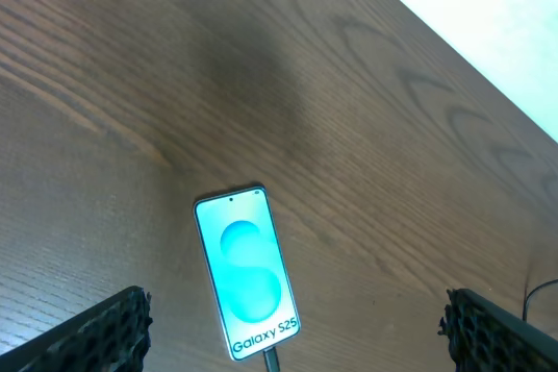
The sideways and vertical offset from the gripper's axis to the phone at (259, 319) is 33 millimeters to the left and 171 millimeters down.
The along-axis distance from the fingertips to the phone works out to 153 millimeters.
